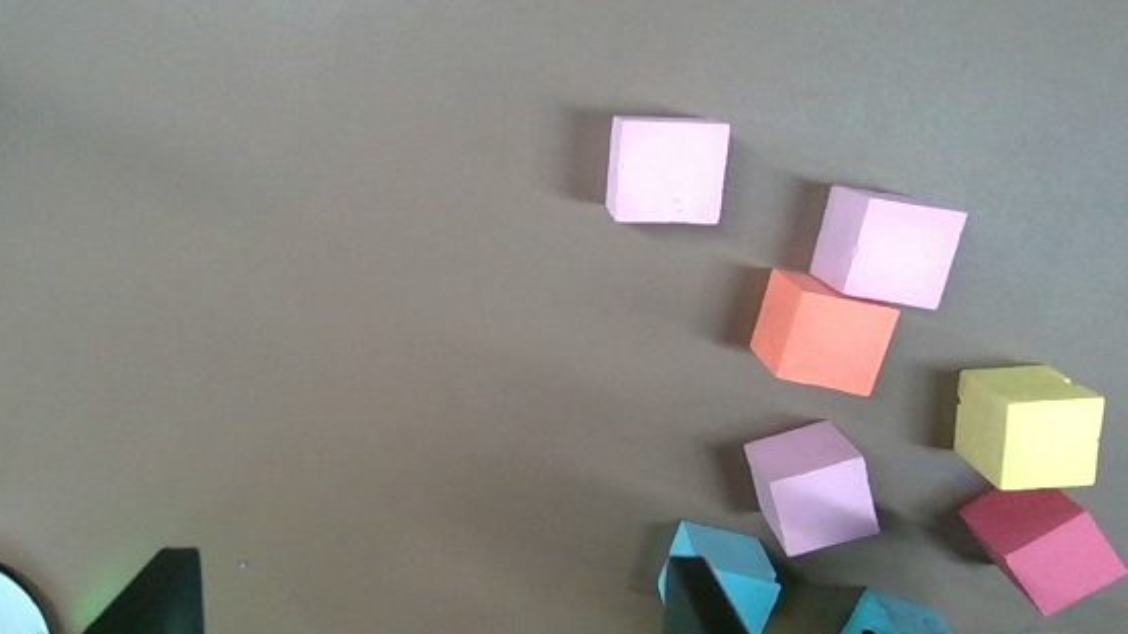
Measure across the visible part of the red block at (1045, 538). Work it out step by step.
True span ~ 6.7 cm
Edge pixels: (1002, 570), (1086, 510)
Apparent span = sqrt((1086 - 1002)**2 + (570 - 510)**2) = 103 px
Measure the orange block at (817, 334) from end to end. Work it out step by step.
True span ~ 8.0 cm
Edge pixels: (760, 315), (883, 356)
Apparent span = sqrt((883 - 760)**2 + (356 - 315)**2) = 130 px
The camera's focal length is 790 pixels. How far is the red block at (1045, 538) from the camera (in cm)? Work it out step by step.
Depth = focal length * true span / apparent span = 790 * 6.7 / 103 = 51.4 cm
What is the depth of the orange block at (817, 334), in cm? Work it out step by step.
Depth = focal length * true span / apparent span = 790 * 8.0 / 130 = 48.6 cm
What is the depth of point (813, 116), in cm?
51.6
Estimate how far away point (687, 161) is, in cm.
46.7
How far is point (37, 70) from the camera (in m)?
0.530
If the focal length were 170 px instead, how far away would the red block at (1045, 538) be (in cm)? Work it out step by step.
Depth = focal length * true span / apparent span = 170 * 6.7 / 103 = 11.1 cm
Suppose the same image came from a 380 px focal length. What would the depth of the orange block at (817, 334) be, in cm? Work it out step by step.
Depth = focal length * true span / apparent span = 380 * 8.0 / 130 = 23.4 cm
